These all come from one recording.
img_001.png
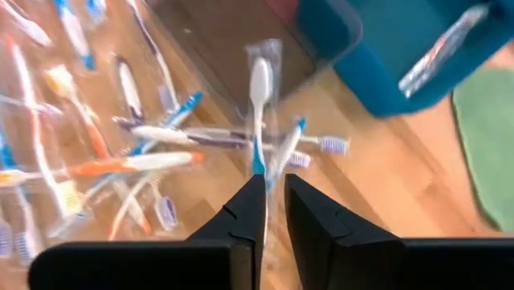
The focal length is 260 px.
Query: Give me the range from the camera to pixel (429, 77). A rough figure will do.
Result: 0.31 m
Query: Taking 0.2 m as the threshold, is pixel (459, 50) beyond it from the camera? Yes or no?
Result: yes
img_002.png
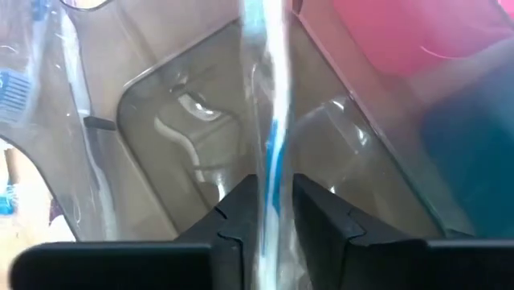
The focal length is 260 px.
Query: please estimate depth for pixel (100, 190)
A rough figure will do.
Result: 0.14 m
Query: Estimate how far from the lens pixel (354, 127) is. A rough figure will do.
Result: 0.14 m
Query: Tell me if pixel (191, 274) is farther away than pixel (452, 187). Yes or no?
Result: no
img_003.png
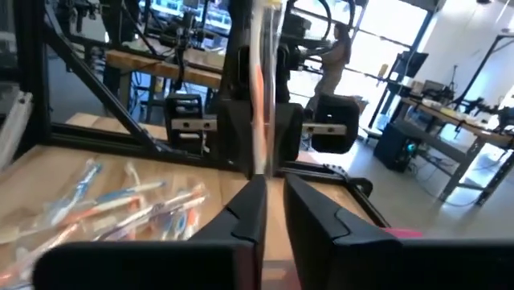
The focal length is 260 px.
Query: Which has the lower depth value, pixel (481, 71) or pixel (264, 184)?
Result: pixel (264, 184)
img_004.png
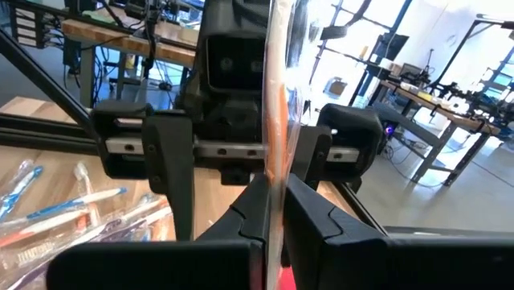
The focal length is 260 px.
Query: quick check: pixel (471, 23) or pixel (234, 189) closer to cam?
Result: pixel (234, 189)
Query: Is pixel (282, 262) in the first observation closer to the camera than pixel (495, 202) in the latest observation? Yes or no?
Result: yes
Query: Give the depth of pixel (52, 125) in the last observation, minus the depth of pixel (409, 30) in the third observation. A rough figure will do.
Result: -3.41 m
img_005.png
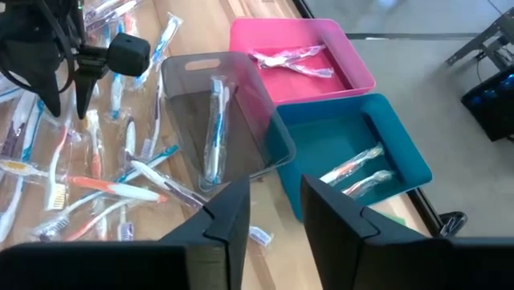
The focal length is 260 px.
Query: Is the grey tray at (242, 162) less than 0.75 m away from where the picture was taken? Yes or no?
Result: yes
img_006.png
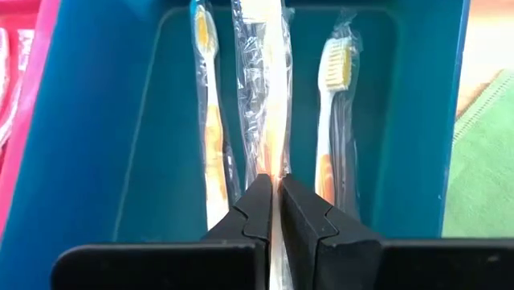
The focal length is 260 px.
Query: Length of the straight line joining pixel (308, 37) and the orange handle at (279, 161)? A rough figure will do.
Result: 0.09 m
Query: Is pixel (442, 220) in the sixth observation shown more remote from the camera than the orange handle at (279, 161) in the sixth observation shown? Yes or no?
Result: no
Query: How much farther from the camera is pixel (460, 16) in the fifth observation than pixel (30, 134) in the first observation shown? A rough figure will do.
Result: 2.92 m
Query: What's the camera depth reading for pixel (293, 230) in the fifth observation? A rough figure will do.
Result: 0.39 m
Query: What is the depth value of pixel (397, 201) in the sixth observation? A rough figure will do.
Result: 0.11 m
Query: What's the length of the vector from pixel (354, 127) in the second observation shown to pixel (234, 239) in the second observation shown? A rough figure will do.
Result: 0.10 m
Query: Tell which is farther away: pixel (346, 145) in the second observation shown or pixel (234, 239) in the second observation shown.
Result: pixel (346, 145) in the second observation shown
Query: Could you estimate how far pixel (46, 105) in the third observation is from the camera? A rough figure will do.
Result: 0.50 m
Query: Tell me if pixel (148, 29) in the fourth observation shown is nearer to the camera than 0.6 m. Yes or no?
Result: no
